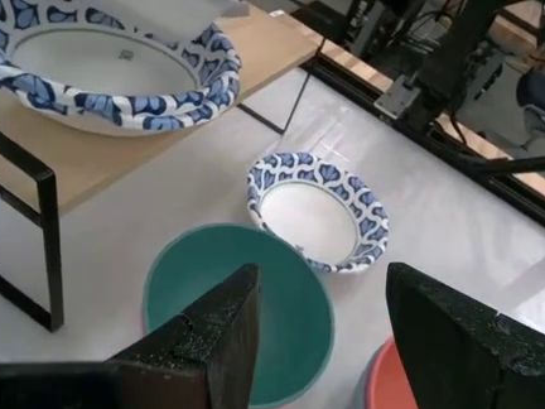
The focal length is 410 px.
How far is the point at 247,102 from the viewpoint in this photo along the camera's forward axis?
2.080 ft

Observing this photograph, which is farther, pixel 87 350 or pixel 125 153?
pixel 87 350

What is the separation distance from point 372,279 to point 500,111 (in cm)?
270.1

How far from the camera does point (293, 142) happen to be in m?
0.610

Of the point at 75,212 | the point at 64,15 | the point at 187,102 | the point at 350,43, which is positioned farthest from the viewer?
the point at 350,43

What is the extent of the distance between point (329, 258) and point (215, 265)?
7.13 inches

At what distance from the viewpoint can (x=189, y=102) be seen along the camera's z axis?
0.261m

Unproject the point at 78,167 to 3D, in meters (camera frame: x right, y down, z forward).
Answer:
(-0.122, -0.023, 0.262)

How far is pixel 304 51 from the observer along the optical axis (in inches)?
19.31

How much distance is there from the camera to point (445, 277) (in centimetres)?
53.2

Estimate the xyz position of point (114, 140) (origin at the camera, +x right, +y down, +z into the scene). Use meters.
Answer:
(-0.110, -0.044, 0.289)

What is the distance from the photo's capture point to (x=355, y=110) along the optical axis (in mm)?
740

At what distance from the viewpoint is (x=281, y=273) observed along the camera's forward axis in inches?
14.11

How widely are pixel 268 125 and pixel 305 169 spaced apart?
0.126 metres

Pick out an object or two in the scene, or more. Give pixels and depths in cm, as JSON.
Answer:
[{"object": "teal round bowl", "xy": [294, 316], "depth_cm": 35.0}]

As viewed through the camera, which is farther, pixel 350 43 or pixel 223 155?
pixel 350 43

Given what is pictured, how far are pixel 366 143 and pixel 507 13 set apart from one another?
1619mm

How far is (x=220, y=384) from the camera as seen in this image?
6.6cm
